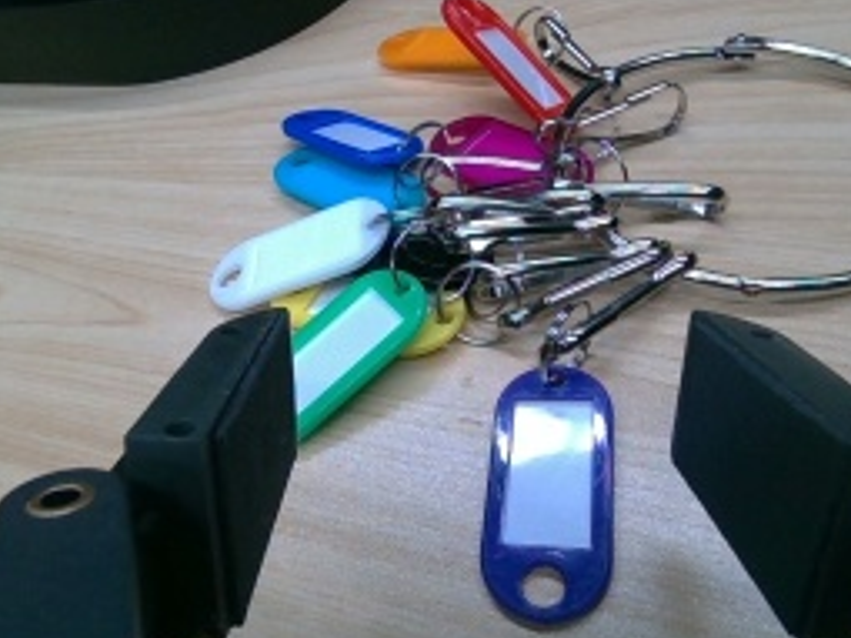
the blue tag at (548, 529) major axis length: 4.6 cm
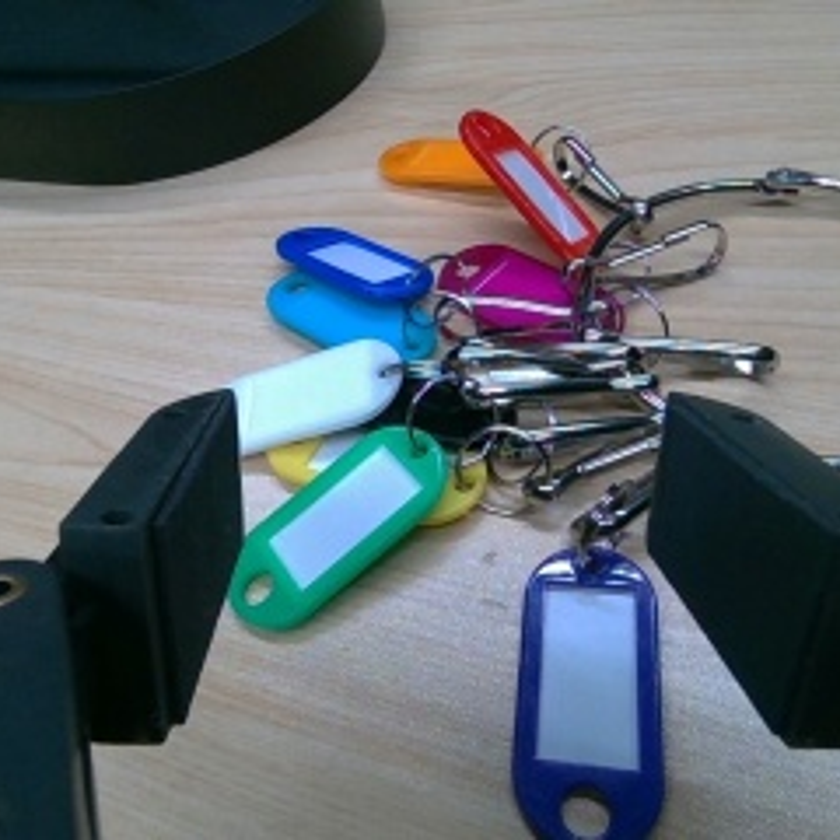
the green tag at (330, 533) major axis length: 4.8 cm
